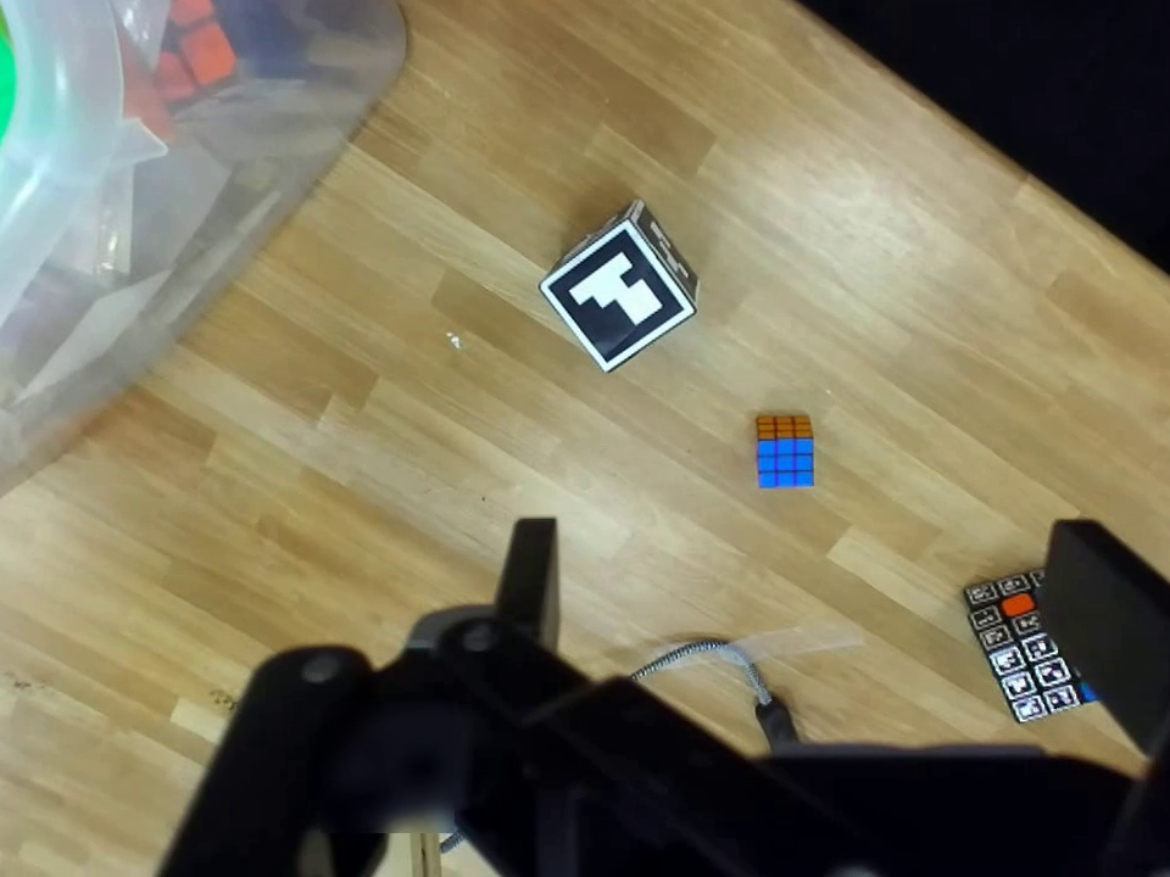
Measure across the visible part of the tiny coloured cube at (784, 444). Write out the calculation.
Real size ≈ 4.0 cm
Endpoints: (784, 414), (784, 487)
Apparent size = 487 - 414 = 73 px
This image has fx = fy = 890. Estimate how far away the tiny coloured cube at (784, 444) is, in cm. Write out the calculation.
Depth = focal length · real size / apparent size = 890 · 4.0 / 73 = 48.8 cm
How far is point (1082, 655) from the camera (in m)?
0.15
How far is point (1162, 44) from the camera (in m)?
1.11
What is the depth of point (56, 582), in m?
0.60
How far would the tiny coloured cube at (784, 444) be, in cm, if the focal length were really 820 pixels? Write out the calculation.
Depth = focal length · real size / apparent size = 820 · 4.0 / 73 = 44.9 cm
